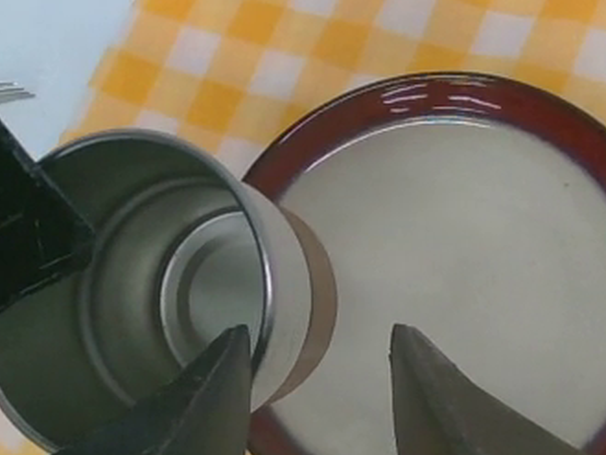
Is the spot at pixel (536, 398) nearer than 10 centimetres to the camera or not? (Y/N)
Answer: N
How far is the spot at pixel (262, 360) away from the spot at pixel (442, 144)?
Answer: 20.6 centimetres
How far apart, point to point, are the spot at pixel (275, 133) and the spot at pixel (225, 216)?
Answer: 15.1 centimetres
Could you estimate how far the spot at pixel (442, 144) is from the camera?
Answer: 33.1 centimetres
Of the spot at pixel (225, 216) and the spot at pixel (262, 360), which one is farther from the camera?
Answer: The spot at pixel (225, 216)
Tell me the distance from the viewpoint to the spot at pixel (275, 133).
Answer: 36.3 centimetres
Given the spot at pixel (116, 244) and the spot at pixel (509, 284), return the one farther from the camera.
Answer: The spot at pixel (509, 284)
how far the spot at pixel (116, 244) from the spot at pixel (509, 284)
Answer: 17.4 centimetres
